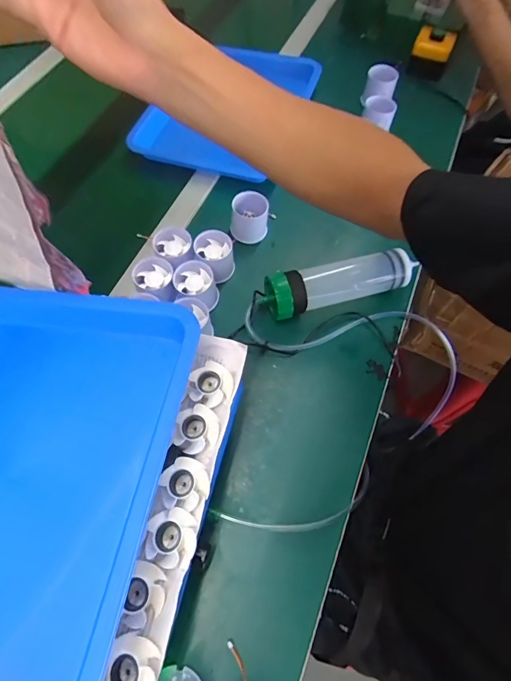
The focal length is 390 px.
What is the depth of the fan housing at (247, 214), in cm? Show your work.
Edges: (249, 190), (249, 245)
True size ≈ 8.1 cm
Apparent size = 245 - 190 = 55 px
Depth = focal length * true size / apparent size = 390 * 8.1 / 55 = 57.4 cm
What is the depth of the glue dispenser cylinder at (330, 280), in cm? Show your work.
Edges: (263, 301), (411, 259)
True size ≈ 20.9 cm
Apparent size = sqrt((411 - 263)^2 + (301 - 259)^2) = 154 px
Depth = focal length * true size / apparent size = 390 * 20.9 / 154 = 52.9 cm
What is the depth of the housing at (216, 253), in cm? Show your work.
Edges: (216, 230), (216, 284)
True size ≈ 7.5 cm
Apparent size = 284 - 230 = 54 px
Depth = focal length * true size / apparent size = 390 * 7.5 / 54 = 54.2 cm
